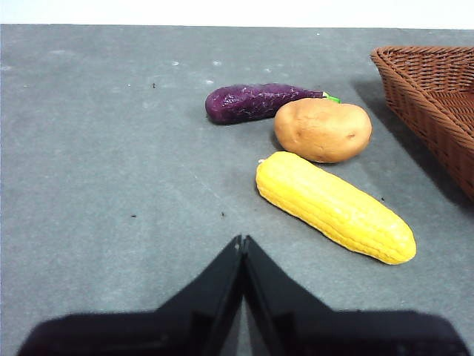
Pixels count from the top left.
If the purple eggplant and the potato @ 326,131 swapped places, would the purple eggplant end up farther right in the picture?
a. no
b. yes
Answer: b. yes
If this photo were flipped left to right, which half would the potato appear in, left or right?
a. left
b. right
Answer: a. left
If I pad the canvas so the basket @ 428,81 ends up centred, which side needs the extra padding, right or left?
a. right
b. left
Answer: a. right
